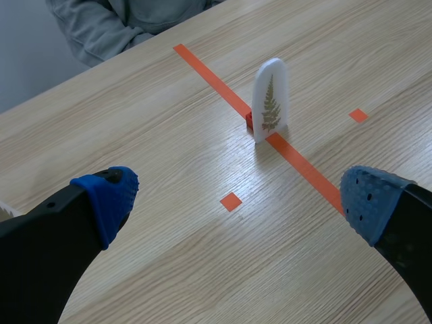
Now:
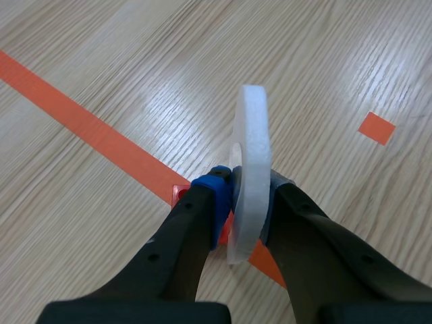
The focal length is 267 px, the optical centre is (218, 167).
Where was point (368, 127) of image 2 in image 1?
[354, 114]
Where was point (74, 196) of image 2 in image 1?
[205, 112]
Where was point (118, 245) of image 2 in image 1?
[220, 134]
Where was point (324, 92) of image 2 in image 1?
[337, 95]
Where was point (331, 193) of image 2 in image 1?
[323, 136]
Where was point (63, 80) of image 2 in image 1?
[211, 67]
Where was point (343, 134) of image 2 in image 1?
[339, 114]
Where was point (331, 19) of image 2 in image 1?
[355, 64]
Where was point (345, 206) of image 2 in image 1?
[328, 142]
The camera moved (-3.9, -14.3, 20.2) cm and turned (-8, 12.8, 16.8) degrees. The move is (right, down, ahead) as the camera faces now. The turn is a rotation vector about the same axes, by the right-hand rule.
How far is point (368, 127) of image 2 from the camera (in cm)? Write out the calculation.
Same point in image 1: (354, 114)
Lens distortion: small
Without the rotation = (354, 114) rotated by (8, -12.8, -16.8) degrees = (265, 52)
Parallax in x = 265 − 368 = -103 px
Pixels from centre = 265 − 218 = 47 px
Depth = (focal length × move right − pixels from centre × move ahead) ÷ parallax = (267 × (-3.9) − 47 × 20.2) ÷ (-103) = (-1041.3 − 949.4) ÷ (-103) = -1990.7 ÷ (-103) = 19.3 cm
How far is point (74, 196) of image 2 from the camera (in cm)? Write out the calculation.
Same point in image 1: (205, 112)
Lens distortion: small
Without the rotation = (205, 112) rotated by (8, -12.8, -16.8) degrees = (120, 85)
Parallax in y = 85 − 196 = -111 px
Pixels from centre = 85 − 167 = -82 px
Depth = (focal length × move down − pixels from centre × move ahead) ÷ parallax = (267 × (-14.3) − (-82) × 20.2) ÷ (-111) = (-3818.1 − (-1656.4)) ÷ (-111) = -2161.7 ÷ (-111) = 19.5 cm
